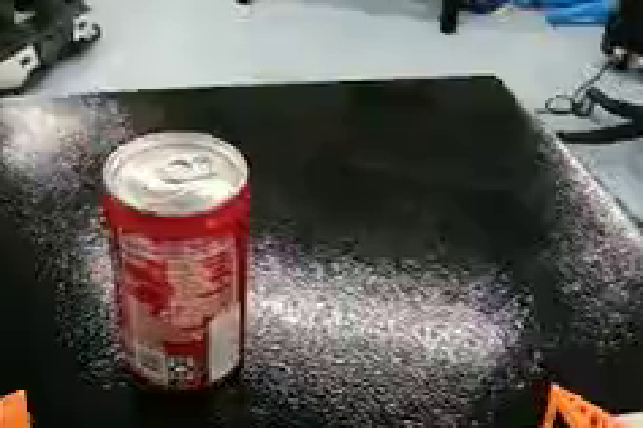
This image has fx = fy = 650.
**Question:** Does the width of the silver lid near (180, 172) exceed 3in? Yes or no?
**Answer:** no

